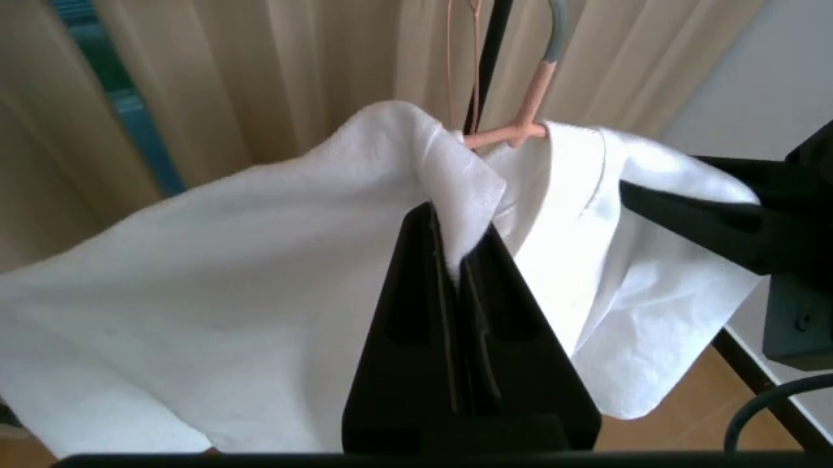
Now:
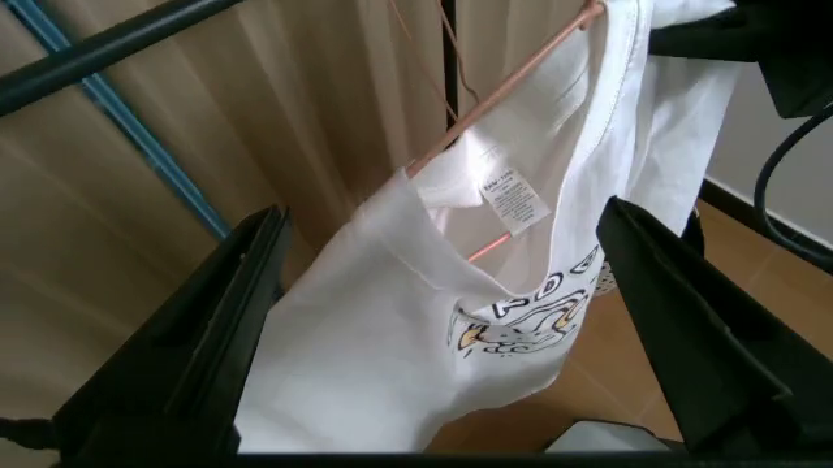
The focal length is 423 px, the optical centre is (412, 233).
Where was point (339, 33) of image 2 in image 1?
[371, 40]
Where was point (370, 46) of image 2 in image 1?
[401, 63]
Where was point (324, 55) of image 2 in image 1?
[349, 57]
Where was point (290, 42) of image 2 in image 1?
[316, 33]
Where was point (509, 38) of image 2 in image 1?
[547, 101]
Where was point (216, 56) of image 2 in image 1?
[229, 22]
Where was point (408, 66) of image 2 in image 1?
[434, 96]
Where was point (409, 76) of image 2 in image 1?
[433, 106]
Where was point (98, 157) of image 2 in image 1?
[59, 87]
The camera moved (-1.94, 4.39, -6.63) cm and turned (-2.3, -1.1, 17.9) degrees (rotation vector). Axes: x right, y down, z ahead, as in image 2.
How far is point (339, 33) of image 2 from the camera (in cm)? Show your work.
In image 1: (371, 40)
Lens distortion: small
Corrected for the turn = (371, 40) rotated by (2.3, 1.1, -17.9) degrees = (318, 41)
Parallax in x = 318 - 339 = -21 px
Pixels from centre = 318 - 412 = -94 px
Depth = (focal length * move right - pixels from centre * move ahead) / parallax = (423 * (-1.94) - (-94) * (-6.63)) / (-21) = (-820.62 - 623.22) / (-21) = -1443.84 / (-21) = 68.8 cm
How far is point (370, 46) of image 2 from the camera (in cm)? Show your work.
In image 1: (401, 63)
Lens distortion: small
Corrected for the turn = (401, 63) rotated by (2.3, 1.1, -17.9) degrees = (354, 54)
Parallax in x = 354 - 370 = -16 px
Pixels from centre = 354 - 412 = -58 px
Depth = (focal length * move right - pixels from centre * move ahead) / parallax = (423 * (-1.94) - (-58) * (-6.63)) / (-16) = (-820.62 - 384.54) / (-16) = -1205.16 / (-16) = 75.3 cm
